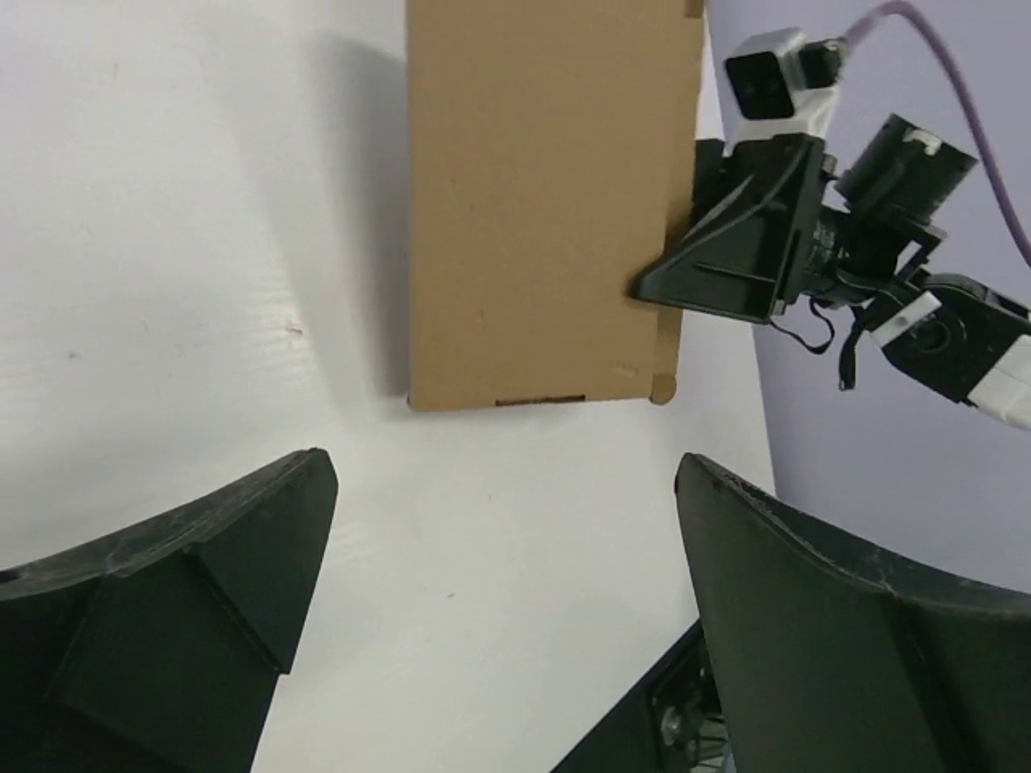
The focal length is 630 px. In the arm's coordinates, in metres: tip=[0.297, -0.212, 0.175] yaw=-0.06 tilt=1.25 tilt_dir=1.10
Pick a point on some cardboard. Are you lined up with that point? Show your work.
Cardboard: at (553, 108)
Where the gripper would land, going straight down: (197, 470)
Offset right in the image ≈ 0.096 m
Offset up in the image ≈ 0.164 m
Image right, in the arm's axes = (cos(yaw), sin(yaw)) = (cos(-0.06), sin(-0.06)) = (0.998, -0.060)
Image up, in the arm's axes = (-sin(yaw), cos(yaw)) = (0.060, 0.998)
Move = offset right × image right + offset up × image up = 0.096 × (0.998, -0.060) + 0.164 × (0.060, 0.998) = (0.106, 0.158) m
Target = tip + move = (0.297, -0.212) + (0.106, 0.158) = (0.403, -0.054) m
Distance to move = √(0.106² + 0.158²) = 0.190 m
Lined up (within 0.02 m)? 0.190 ≥ 0.02, so no
